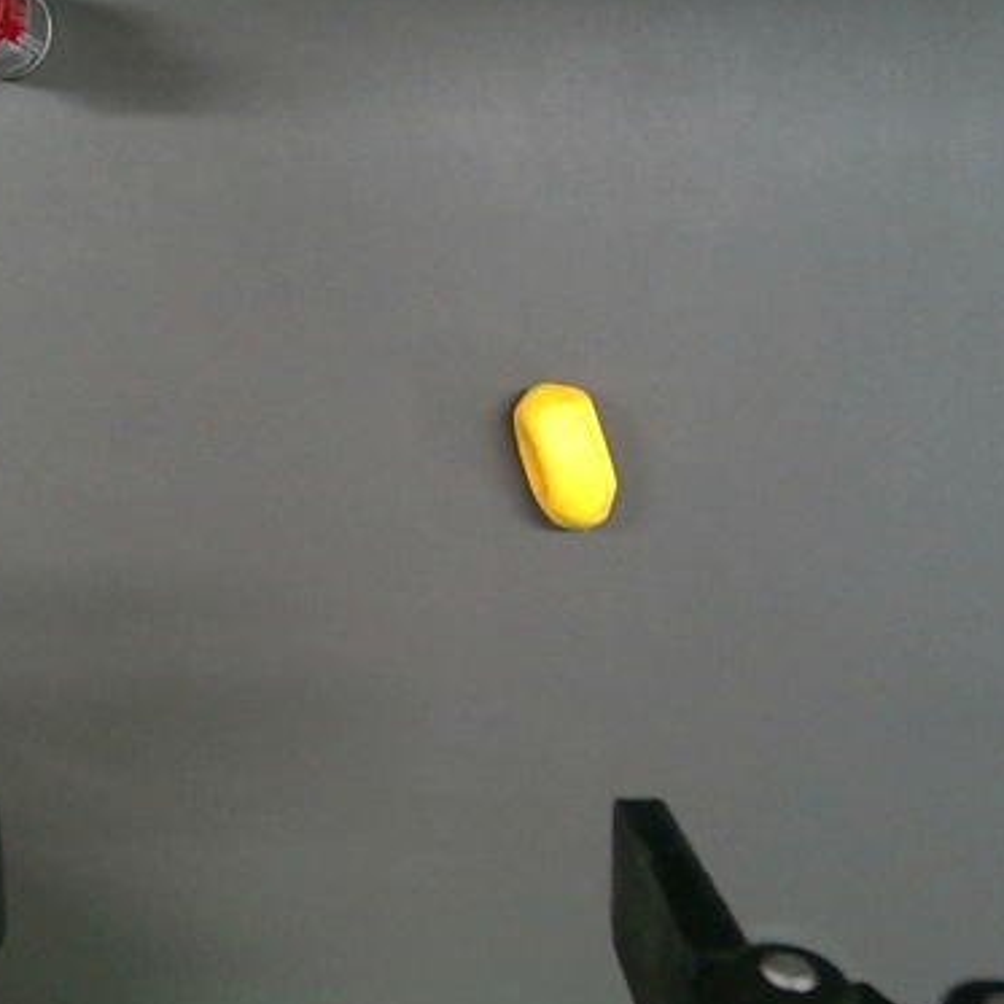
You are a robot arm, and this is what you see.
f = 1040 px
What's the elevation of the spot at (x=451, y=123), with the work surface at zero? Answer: 0.0cm.
